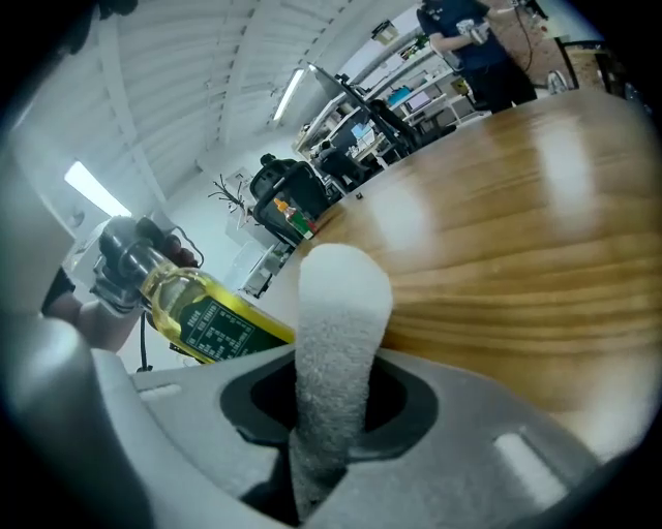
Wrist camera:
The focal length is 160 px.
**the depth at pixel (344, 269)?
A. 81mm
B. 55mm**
A

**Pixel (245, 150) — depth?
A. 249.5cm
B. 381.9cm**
A

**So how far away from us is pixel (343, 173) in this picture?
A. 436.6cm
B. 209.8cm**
B

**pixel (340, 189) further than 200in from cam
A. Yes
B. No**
B

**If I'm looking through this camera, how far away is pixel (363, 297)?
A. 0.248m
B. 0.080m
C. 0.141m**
B

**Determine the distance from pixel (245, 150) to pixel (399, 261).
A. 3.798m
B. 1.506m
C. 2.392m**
A

